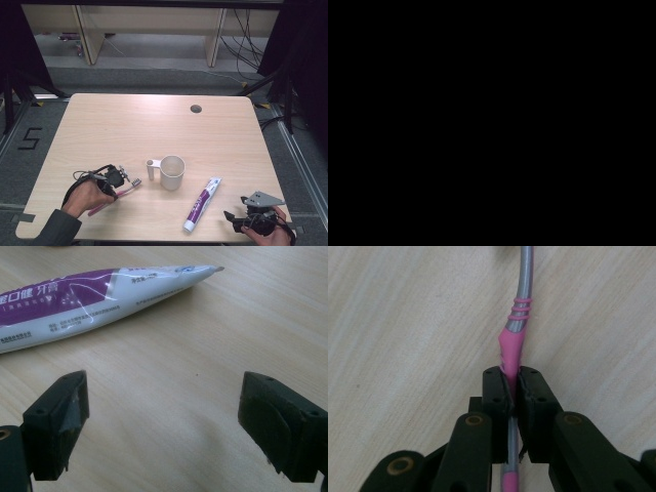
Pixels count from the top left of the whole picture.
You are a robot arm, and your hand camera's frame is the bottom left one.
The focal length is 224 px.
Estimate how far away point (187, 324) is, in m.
0.159
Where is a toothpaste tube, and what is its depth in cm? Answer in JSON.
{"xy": [60, 304], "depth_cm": 13.7}
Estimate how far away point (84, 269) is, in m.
0.188
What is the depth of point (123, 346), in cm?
15.1
